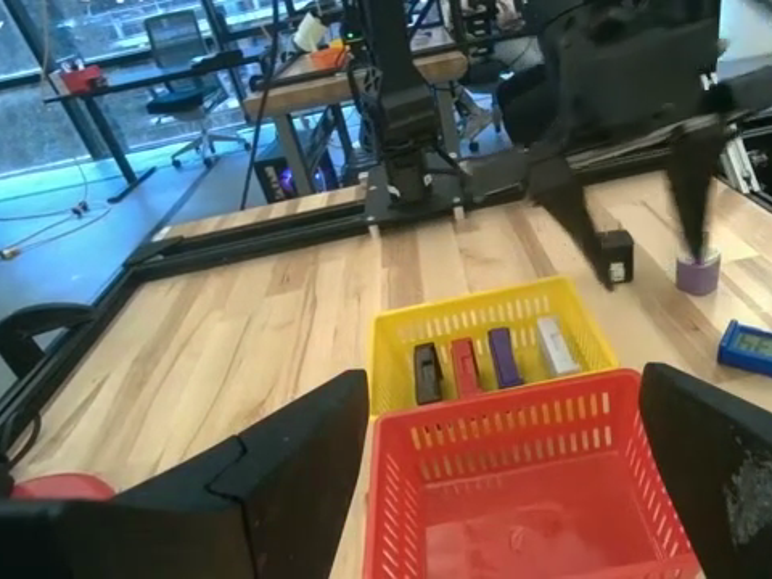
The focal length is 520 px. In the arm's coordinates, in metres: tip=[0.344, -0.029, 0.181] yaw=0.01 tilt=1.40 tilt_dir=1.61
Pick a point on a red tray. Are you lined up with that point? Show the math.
Red tray: at (509, 435)
Spot straight below the gripper: below the picture
Gap right in the picture ≈ -0.012 m
Gap up in the picture ≈ 0.141 m
Picture right, in the arm's axes = (cos(yaw), sin(yaw)) = (cos(0.01), sin(0.01)) = (1.000, 0.010)
Picture up, in the arm's axes = (-sin(yaw), cos(yaw)) = (-0.010, 1.000)
Move = gap right · picture right + gap up · picture up = -0.012 · (1.000, 0.010) + 0.141 · (-0.010, 1.000) = (-0.013, 0.141) m
New position = tip + move = (0.344, -0.029) + (-0.013, 0.141) = (0.331, 0.112) m
Distance to move = √((-0.013)² + 0.141²) = 0.142 m
Lined up (within 0.02 m)? 0.142 ≥ 0.02, so no
